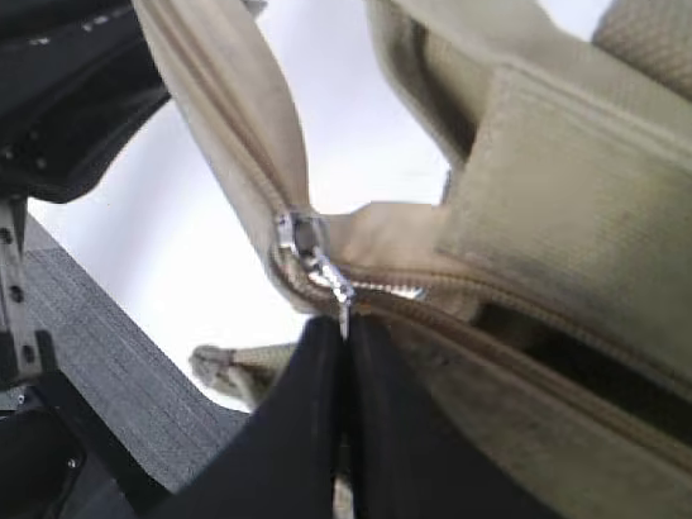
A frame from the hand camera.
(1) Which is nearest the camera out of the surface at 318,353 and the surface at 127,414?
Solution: the surface at 318,353
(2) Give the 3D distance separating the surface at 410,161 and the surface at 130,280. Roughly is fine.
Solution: 246 millimetres
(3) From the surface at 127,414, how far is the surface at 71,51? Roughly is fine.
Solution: 1556 millimetres
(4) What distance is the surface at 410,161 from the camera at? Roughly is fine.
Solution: 315 millimetres
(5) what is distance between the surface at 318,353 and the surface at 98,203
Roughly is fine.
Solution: 407 millimetres
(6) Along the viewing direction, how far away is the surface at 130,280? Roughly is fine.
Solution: 457 millimetres
